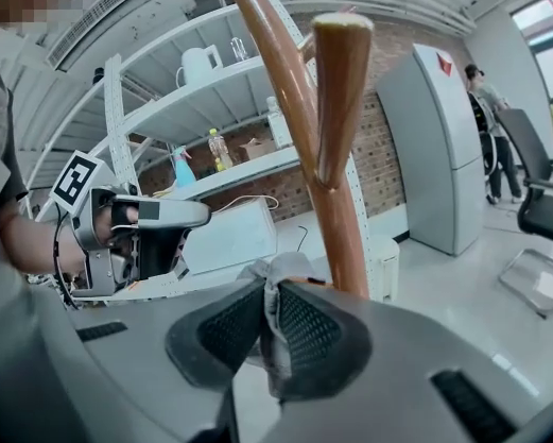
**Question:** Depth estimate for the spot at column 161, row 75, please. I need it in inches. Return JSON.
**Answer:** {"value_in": 25}

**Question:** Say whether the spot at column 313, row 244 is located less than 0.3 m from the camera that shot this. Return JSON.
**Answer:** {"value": false}

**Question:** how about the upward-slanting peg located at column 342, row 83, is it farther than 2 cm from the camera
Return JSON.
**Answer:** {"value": true}

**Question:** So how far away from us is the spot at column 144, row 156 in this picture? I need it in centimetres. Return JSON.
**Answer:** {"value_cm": 93}

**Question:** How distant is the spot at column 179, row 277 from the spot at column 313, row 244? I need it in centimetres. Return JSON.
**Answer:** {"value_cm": 69}

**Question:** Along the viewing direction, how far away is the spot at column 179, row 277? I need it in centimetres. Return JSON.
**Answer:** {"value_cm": 75}

